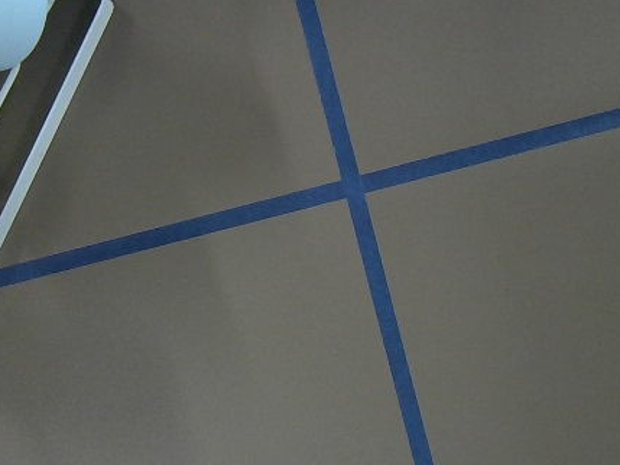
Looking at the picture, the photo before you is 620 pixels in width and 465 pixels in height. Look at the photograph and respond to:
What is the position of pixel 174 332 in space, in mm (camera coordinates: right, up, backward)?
(-73, -54, -361)

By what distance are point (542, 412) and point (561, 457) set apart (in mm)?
26

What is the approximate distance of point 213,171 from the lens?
1.173ft

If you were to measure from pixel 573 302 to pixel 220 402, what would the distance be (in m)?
0.195

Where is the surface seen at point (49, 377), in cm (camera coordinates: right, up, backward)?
(-14.0, -7.8, -36.5)

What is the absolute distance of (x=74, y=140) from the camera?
14.15 inches

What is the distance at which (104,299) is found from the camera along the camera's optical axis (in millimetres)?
362

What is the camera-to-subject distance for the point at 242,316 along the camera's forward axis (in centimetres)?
36.0

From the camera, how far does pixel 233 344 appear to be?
0.360m

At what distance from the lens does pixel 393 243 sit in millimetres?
355

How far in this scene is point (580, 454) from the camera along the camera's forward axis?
0.355m

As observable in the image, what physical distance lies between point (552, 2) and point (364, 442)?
0.252 metres

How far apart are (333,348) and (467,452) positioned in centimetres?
9.1

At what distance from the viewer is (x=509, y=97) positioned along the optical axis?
350 mm

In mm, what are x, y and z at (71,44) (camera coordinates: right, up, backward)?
(-124, 98, -355)

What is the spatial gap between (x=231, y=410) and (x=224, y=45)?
0.637ft

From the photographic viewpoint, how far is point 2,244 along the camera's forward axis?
1.190 ft

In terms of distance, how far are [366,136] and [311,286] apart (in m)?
0.085
